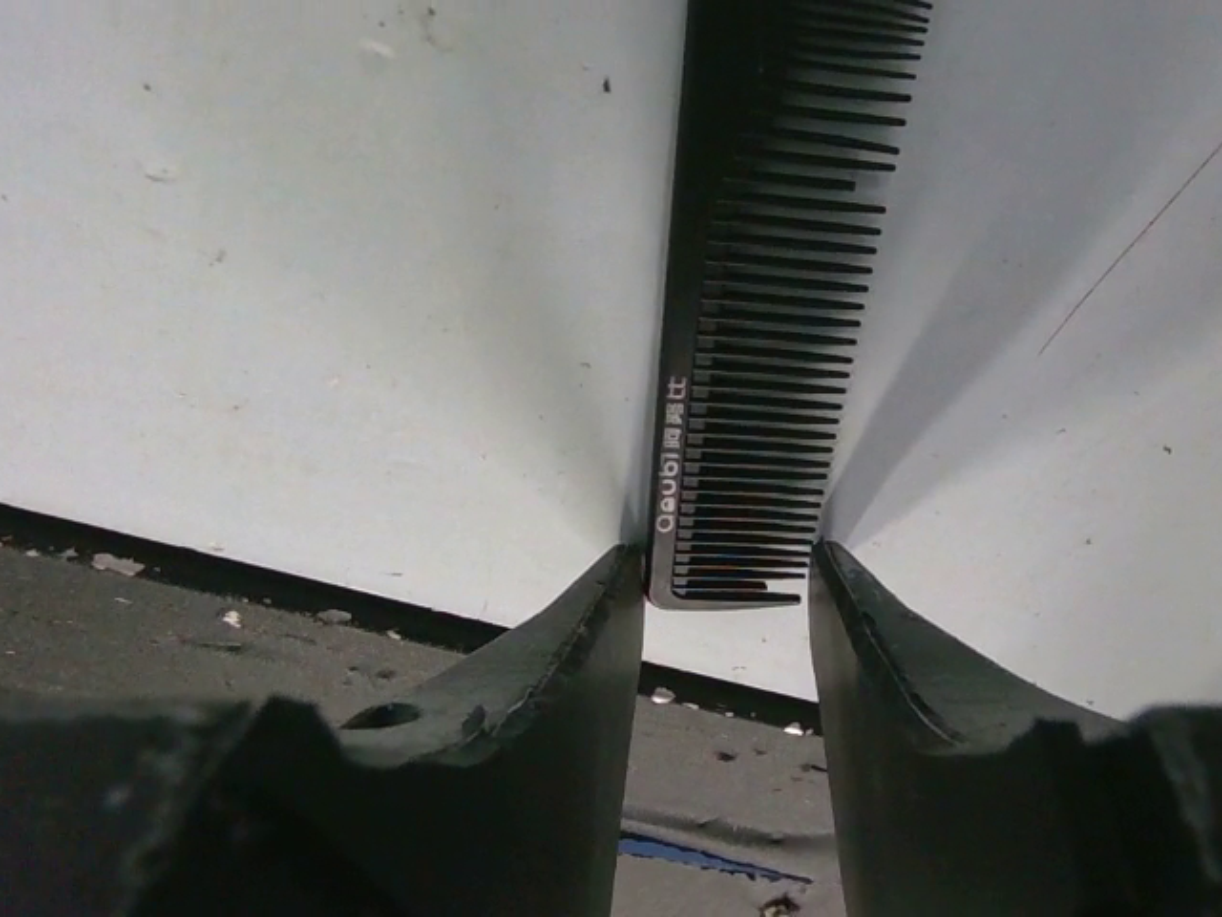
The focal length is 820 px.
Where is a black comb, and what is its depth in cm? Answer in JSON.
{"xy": [797, 65], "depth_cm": 9.7}
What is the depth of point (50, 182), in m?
0.102
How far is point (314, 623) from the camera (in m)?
0.154
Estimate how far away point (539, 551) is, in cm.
14.8
